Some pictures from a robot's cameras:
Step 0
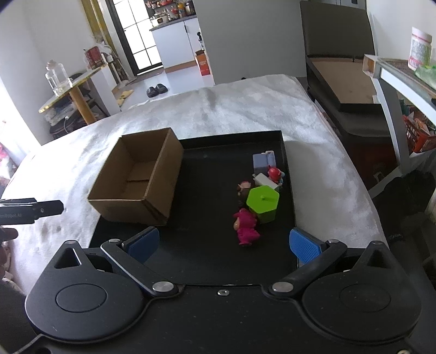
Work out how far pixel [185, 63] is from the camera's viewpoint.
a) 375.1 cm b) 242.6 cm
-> b) 242.6 cm
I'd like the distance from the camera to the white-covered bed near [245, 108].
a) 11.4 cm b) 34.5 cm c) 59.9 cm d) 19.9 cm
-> c) 59.9 cm
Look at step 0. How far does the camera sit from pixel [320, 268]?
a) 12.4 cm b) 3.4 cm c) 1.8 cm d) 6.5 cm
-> d) 6.5 cm
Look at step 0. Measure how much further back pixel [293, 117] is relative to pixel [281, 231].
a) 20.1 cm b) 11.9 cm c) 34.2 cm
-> a) 20.1 cm
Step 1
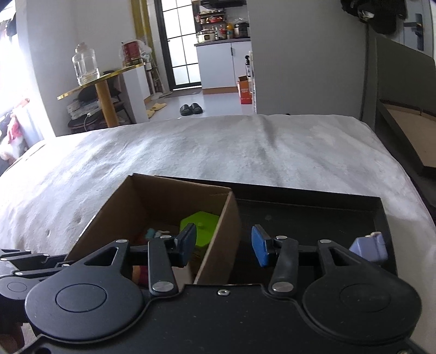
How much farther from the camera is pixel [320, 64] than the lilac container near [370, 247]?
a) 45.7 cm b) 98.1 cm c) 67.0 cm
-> b) 98.1 cm
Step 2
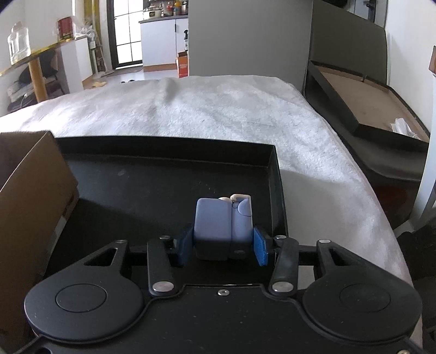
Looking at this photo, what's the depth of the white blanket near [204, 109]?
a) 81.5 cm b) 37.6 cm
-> b) 37.6 cm
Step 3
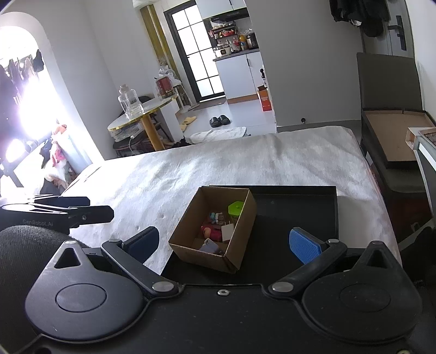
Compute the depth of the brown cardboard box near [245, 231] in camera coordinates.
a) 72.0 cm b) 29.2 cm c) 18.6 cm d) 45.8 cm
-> d) 45.8 cm
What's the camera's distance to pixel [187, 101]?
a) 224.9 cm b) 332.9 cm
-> b) 332.9 cm
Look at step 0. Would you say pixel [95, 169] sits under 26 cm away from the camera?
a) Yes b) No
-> b) No
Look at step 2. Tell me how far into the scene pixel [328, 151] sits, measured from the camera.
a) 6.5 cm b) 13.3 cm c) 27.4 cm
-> c) 27.4 cm
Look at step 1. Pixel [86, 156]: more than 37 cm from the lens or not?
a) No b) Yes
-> b) Yes
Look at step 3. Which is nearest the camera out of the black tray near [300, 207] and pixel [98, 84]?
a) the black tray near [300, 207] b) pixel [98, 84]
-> a) the black tray near [300, 207]
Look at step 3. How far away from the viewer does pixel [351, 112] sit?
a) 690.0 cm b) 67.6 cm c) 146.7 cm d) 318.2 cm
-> c) 146.7 cm
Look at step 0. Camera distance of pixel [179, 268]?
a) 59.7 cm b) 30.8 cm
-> b) 30.8 cm
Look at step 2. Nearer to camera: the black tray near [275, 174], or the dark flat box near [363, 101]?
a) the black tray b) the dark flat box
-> a) the black tray
